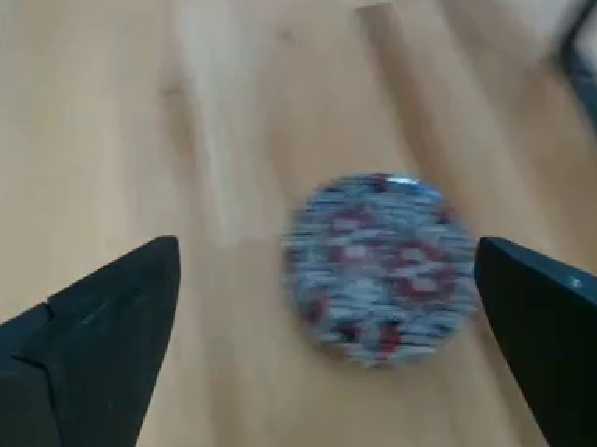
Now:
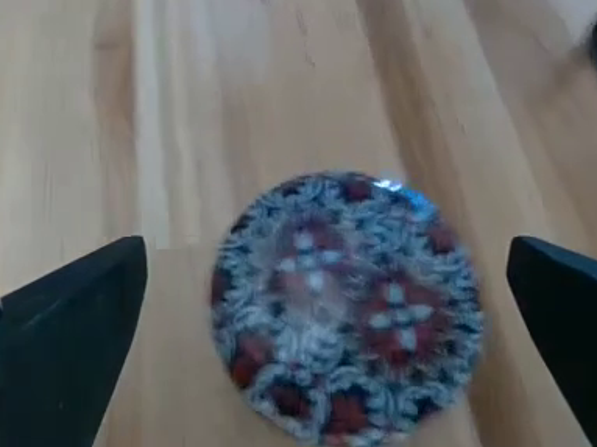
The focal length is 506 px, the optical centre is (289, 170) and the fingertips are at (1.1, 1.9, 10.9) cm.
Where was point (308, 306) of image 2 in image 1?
[355, 268]
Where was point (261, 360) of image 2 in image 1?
[326, 306]
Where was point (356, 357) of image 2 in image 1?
[393, 299]
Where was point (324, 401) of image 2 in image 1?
[375, 328]
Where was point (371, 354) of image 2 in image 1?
[403, 296]
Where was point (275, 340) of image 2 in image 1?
[334, 292]
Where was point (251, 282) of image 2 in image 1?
[315, 255]
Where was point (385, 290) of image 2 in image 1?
[408, 253]
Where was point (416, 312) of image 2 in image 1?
[434, 261]
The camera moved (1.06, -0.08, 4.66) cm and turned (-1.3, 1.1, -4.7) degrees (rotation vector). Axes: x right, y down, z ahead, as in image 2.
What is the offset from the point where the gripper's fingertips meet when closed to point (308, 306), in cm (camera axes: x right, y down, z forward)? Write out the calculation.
Same point in image 1: (355, 268)
Lens distortion: small
With the camera's turn undone = (355, 268) rotated by (1.3, -1.1, 4.7) degrees = (337, 261)
Parallax in y = 261 - 306 = -45 px
Pixels from centre = 261 - 170 = 91 px
Depth = (focal length * move down - pixels from centre * move ahead) / parallax = (506 * (-0.08) - 91 * 4.66) / (-45) = (-40.48 - 424.06) / (-45) = -464.54 / (-45) = 10.3 cm
Right of the camera = (x - centre x) * depth / focal length = (308 - 289) * 10.3 / 506 = 0.4 cm
Down from the camera = (y - centre y) * depth / focal length = (306 - 170) * 10.3 / 506 = 2.8 cm
From the fingertips = (right, down, depth) - fingertips = (0.4, 2.8, 10.3) - (1.1, 1.9, 10.9) = (-0.7, 0.9, -0.6) cm
Between the fingers? yes
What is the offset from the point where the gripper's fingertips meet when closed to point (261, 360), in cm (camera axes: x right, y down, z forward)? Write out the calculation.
Same point in image 1: (326, 306)
Lens distortion: small
With the camera's turn undone = (326, 306) rotated by (1.3, -1.1, 4.7) degrees = (305, 296)
Parallax in y = 296 - 360 = -64 px
Pixels from centre = 296 - 170 = 126 px
Depth = (focal length * move down - pixels from centre * move ahead) / parallax = (506 * (-0.08) - 126 * 4.66) / (-64) = (-40.48 - 587.16) / (-64) = -627.64 / (-64) = 9.8 cm
Right of the camera = (x - centre x) * depth / focal length = (261 - 289) * 9.8 / 506 = -0.5 cm
Down from the camera = (y - centre y) * depth / focal length = (360 - 170) * 9.8 / 506 = 3.7 cm
From the fingertips = (right, down, depth) - fingertips = (-0.5, 3.7, 9.8) - (1.1, 1.9, 10.9) = (-1.6, 1.8, -1.1) cm
Between the fingers? maybe
